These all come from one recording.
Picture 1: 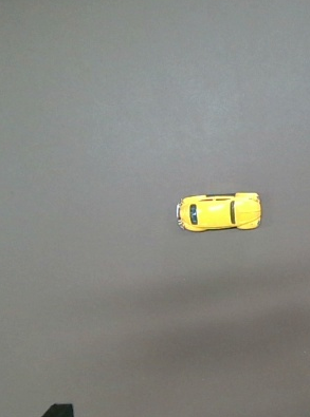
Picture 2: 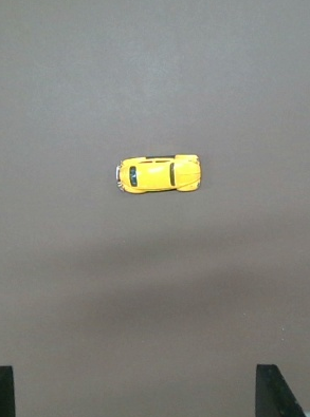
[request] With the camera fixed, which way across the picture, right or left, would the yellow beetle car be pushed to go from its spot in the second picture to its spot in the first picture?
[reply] Right
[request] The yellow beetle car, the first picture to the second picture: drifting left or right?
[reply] Left
